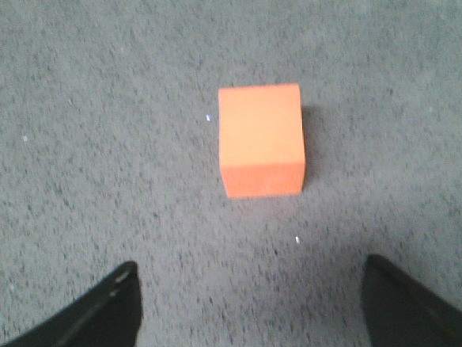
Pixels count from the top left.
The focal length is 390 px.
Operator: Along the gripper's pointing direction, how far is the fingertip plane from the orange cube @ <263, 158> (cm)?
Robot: 15.7
